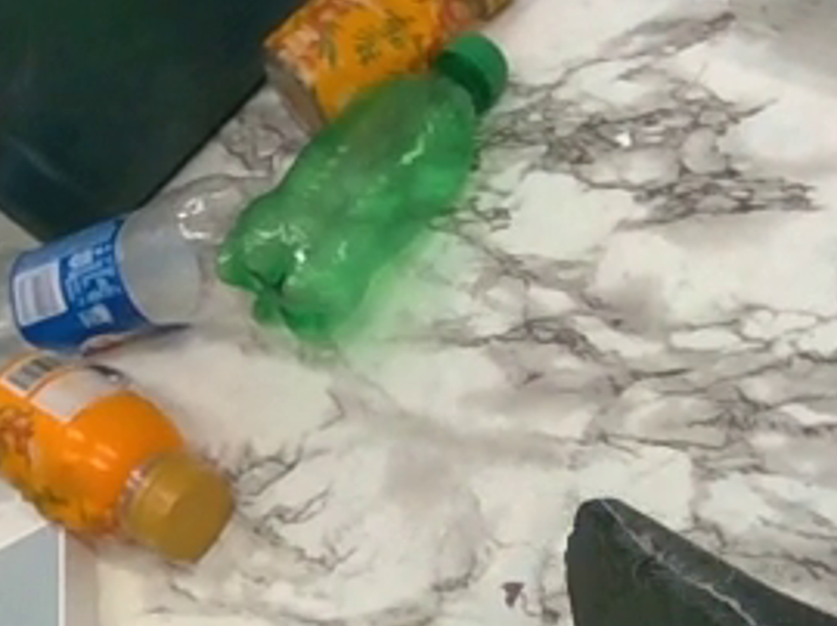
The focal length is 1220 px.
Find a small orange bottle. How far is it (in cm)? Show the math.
Location: (82, 444)
Edges: (52, 518), (152, 404)
Size in the image = √((152 - 52)² + (518 - 404)²) = 152 px
Actual size ≈ 6.4 cm
Depth = focal length · actual size / size in the image = 1220 · 6.4 / 152 = 51.4 cm
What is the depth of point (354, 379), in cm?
50.6
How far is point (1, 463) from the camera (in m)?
0.526
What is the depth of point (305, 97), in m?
0.557
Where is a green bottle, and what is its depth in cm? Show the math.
Location: (385, 165)
Edges: (254, 309), (501, 51)
Size in the image = √((501 - 254)² + (309 - 51)²) = 357 px
Actual size ≈ 16.0 cm
Depth = focal length · actual size / size in the image = 1220 · 16.0 / 357 = 54.7 cm
